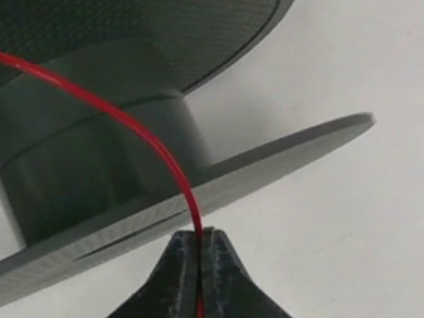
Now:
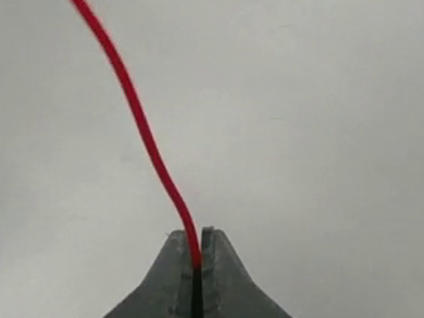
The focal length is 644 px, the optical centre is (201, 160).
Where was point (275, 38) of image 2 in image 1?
[395, 45]
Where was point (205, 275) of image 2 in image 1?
on the gripper
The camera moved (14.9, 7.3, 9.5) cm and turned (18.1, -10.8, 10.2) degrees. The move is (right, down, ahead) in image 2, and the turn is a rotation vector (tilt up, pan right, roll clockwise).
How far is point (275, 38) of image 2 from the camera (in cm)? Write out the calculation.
In image 1: (395, 45)
Lens distortion: small
Corrected for the turn = (395, 45) rotated by (-18.1, 10.8, -10.2) degrees = (526, 203)
Shift in x = 526 - 275 = 251 px
Pixels from centre = 526 - 201 = 325 px
Depth = (focal length * move right - pixels from centre * move ahead) / shift = (644 * 14.9 - 325 * 9.5) / 251 = (9595.6 - 3087.5) / 251 = 6508.1 / 251 = 25.9 cm
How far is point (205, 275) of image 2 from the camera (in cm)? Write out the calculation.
In image 1: it moves with the camera, so can't triangulate
Depth ~ 11.0 cm
